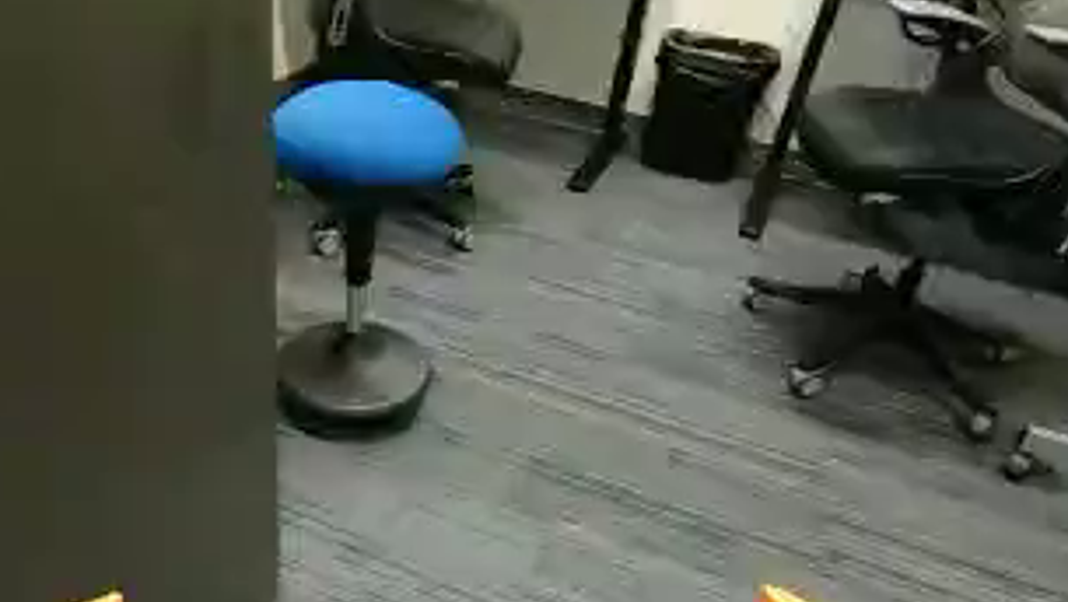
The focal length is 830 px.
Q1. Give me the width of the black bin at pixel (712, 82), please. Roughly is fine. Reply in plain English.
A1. The breadth of the black bin at pixel (712, 82) is about 0.3 metres.

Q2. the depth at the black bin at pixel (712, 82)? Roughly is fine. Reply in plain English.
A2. The distance from the camera to the black bin at pixel (712, 82) is 2.6 metres.

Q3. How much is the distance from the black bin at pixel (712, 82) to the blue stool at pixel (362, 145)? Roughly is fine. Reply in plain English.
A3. The real-world distance between the black bin at pixel (712, 82) and the blue stool at pixel (362, 145) is approximately 1.8 metres.

